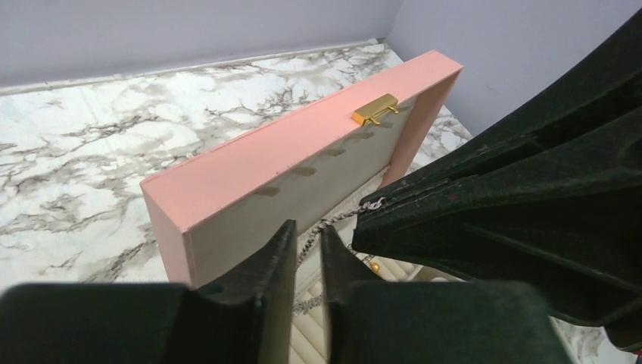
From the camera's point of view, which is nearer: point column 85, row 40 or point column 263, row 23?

Point column 85, row 40

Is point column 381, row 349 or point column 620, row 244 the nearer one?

Point column 381, row 349

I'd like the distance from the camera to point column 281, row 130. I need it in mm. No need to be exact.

147 mm

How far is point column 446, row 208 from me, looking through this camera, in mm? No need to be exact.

93 mm

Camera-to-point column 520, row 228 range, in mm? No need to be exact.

95 mm

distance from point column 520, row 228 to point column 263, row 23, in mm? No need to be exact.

530 mm

